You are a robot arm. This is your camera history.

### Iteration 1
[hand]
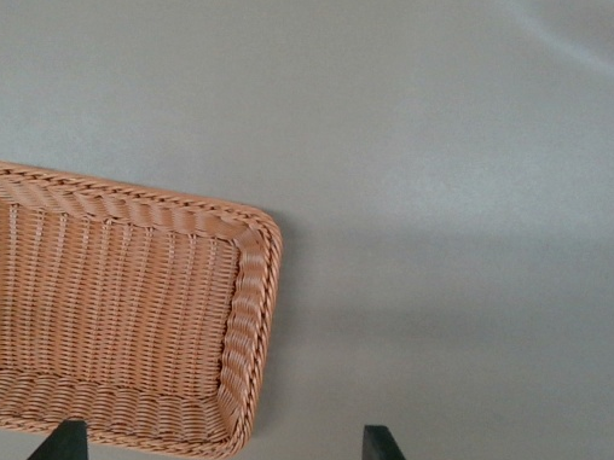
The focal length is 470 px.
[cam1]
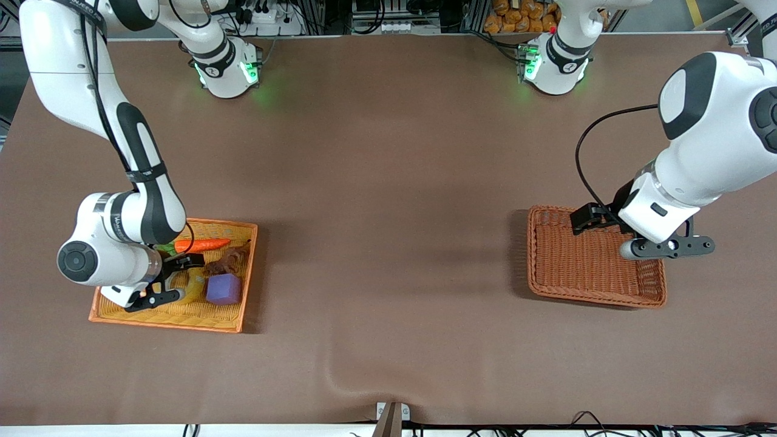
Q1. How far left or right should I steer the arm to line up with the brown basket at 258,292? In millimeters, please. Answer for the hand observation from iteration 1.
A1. right 12 mm


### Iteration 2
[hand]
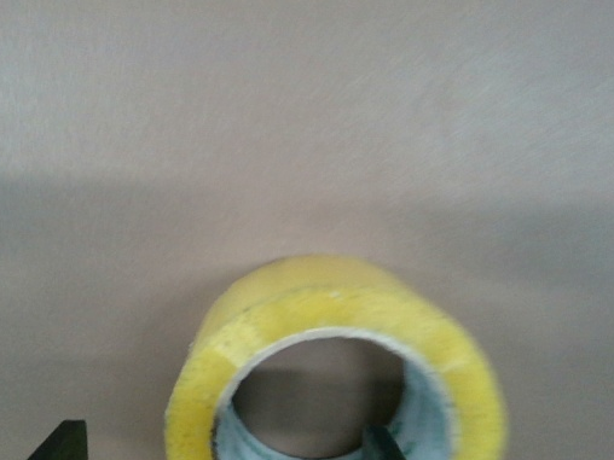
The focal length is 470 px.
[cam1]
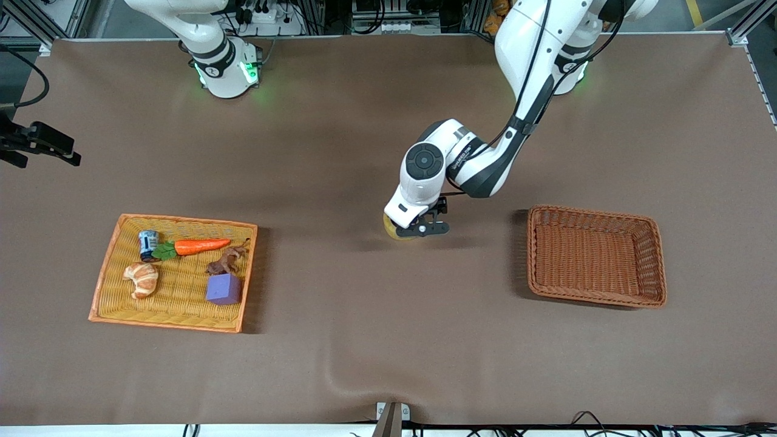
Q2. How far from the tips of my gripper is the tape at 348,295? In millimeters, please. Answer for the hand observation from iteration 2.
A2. 73 mm

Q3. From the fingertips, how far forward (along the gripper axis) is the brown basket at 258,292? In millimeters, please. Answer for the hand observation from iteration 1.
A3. 280 mm

